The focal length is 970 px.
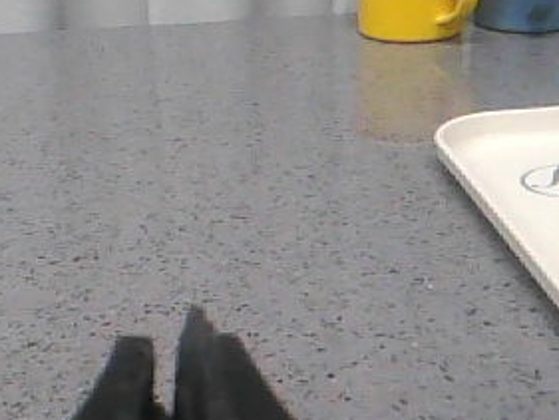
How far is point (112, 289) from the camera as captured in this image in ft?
1.095

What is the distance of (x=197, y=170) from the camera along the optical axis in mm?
436

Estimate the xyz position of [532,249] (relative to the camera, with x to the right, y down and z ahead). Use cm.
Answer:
(8.2, 1.3, 33.2)

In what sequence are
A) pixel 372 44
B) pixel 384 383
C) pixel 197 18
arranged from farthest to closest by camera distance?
pixel 197 18
pixel 372 44
pixel 384 383

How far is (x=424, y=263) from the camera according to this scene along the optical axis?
0.347m

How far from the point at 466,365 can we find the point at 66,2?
19.63 inches

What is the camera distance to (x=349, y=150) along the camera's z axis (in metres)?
0.454

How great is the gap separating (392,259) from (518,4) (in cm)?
34.1

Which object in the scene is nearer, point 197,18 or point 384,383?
point 384,383

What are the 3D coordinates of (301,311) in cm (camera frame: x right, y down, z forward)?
(0.7, 3.3, 31.7)

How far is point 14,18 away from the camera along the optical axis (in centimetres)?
68.4

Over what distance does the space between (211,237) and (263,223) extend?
2.3 cm

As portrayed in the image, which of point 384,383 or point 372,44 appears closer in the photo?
point 384,383

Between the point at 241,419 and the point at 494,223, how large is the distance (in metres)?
0.277

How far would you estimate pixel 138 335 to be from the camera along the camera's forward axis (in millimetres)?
306

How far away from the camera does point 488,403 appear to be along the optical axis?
27.1 centimetres

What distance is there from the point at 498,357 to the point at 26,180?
0.232 metres

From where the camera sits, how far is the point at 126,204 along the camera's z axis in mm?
403

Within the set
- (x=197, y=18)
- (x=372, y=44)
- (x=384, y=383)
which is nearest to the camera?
(x=384, y=383)

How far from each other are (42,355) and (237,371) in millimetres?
201

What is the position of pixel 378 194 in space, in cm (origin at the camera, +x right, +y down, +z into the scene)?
(4.0, -0.7, 40.4)

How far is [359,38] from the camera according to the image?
0.649 m
